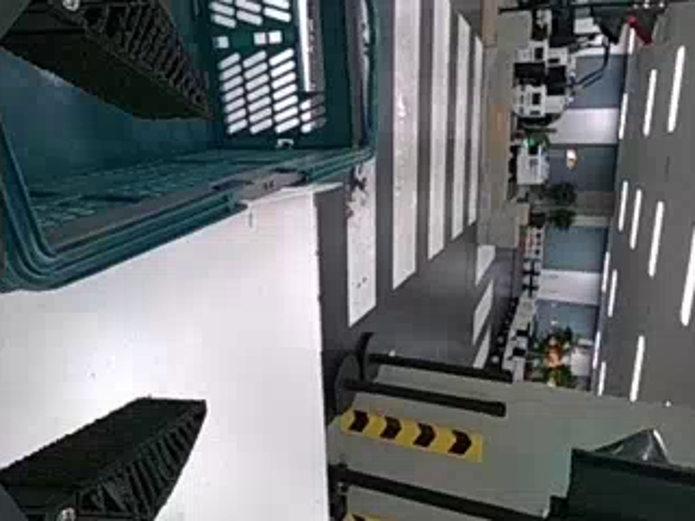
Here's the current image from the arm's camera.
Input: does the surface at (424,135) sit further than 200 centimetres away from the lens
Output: Yes
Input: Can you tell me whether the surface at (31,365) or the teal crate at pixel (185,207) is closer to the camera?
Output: The teal crate at pixel (185,207)
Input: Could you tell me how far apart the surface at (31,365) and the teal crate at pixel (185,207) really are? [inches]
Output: 7.8 inches
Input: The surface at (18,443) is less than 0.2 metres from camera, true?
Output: No
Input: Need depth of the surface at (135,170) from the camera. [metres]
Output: 0.340 metres
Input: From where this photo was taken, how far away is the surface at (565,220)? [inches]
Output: 523.4 inches
